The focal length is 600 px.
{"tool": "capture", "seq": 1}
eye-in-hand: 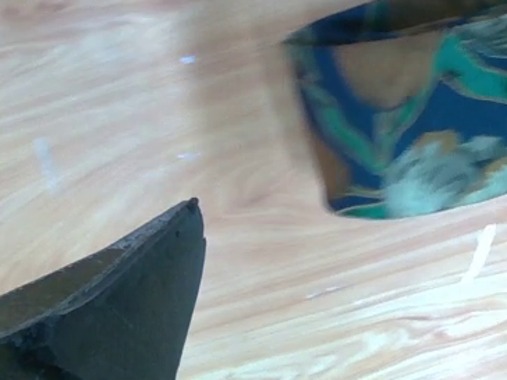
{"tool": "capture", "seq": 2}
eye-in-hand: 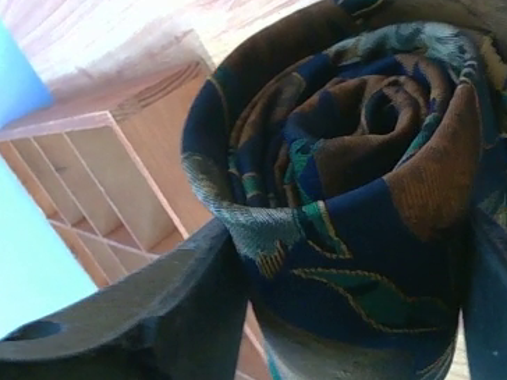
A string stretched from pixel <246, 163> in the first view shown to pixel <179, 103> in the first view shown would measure 0.037 metres.
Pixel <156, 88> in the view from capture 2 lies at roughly 0.267 metres from the camera.
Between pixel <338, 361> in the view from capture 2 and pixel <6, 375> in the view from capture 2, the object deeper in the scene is pixel <338, 361> in the view from capture 2.
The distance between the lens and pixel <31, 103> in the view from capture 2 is 0.564 metres.
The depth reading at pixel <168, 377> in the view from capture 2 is 0.086 metres.
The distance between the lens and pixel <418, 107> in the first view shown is 0.193 metres.
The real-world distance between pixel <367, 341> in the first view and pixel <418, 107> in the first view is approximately 0.143 metres.
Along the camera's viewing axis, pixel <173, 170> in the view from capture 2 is 0.271 metres out.
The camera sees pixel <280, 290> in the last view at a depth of 0.117 metres.
